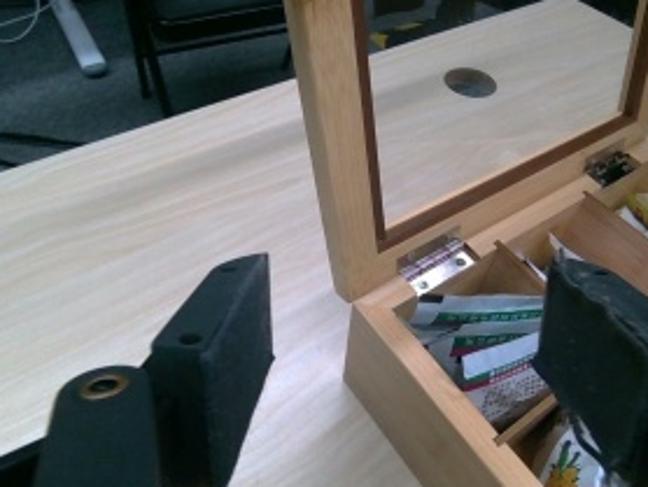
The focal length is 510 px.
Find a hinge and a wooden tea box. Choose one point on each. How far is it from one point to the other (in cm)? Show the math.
Hinge: pixel (432, 262), depth ~ 23.6 cm
Wooden tea box: pixel (476, 124), depth ~ 23.1 cm
Gap in the image plane ~ 6.6 cm
Depth gap = 23.6 - 23.1 = 0.5 cm
Straight-line distance = sqrt(gap in the image plane**2 + depth gap**2) = sqrt(6.6**2 + 0.5**2) = 6.6 cm
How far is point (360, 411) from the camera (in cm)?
26.6
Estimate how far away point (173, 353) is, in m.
0.068
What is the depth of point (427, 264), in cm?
23.5
